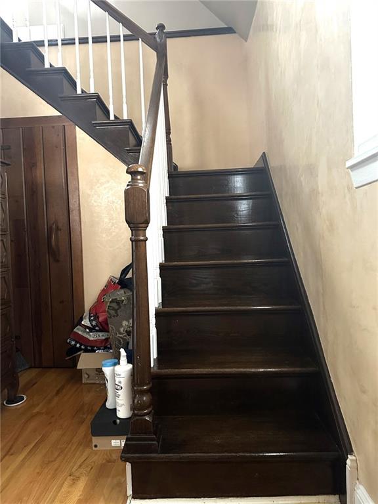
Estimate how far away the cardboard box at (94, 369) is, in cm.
285.0
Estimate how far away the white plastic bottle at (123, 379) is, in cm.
164.1
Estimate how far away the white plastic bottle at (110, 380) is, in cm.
185.8
